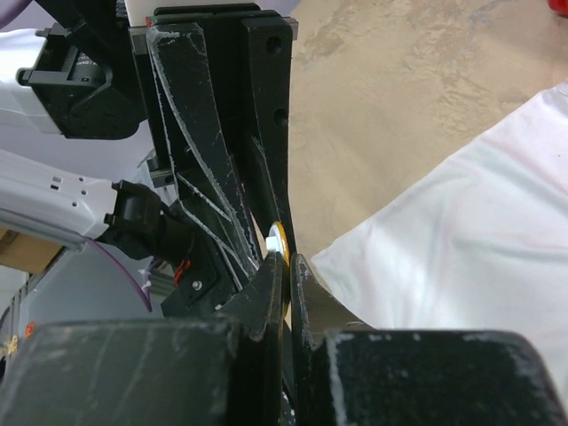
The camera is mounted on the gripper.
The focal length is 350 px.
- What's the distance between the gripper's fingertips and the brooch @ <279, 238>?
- ~0.5 in
